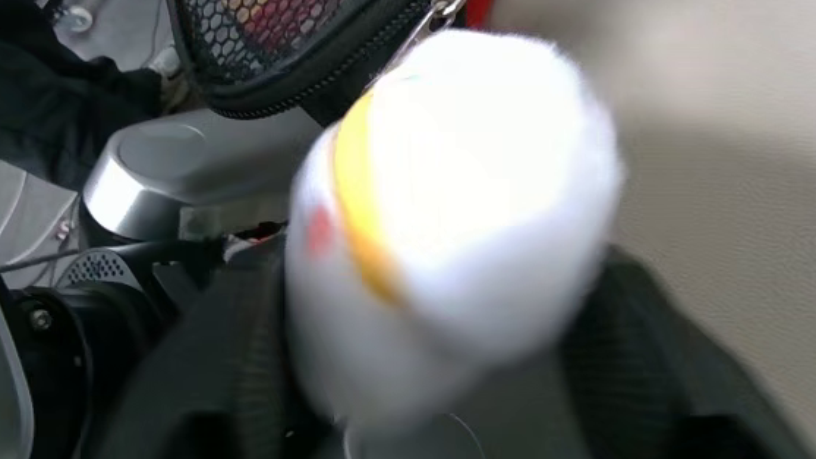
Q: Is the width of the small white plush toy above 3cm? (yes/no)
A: Yes
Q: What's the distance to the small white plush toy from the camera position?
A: I'd say 6.4cm.
